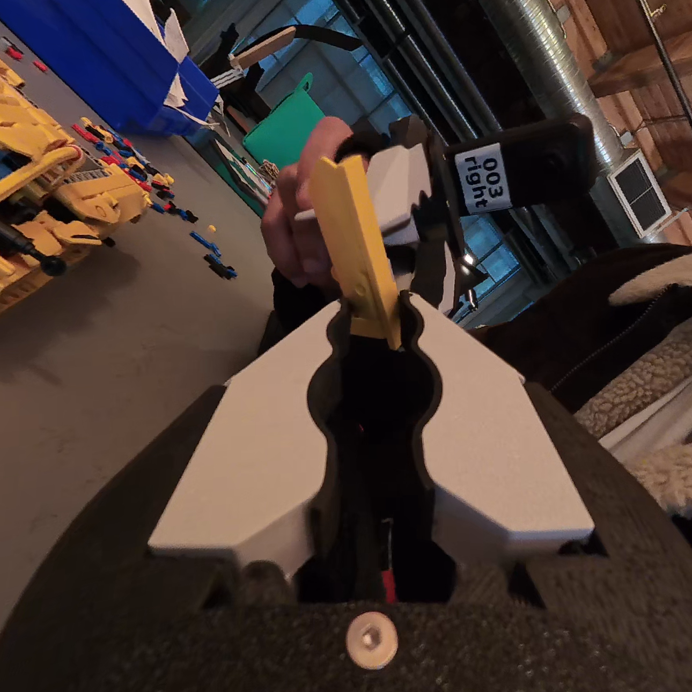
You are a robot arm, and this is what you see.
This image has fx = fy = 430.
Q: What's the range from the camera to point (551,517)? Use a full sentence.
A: From the lens, point (551,517) is about 0.065m away.
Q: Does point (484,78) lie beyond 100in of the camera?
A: yes
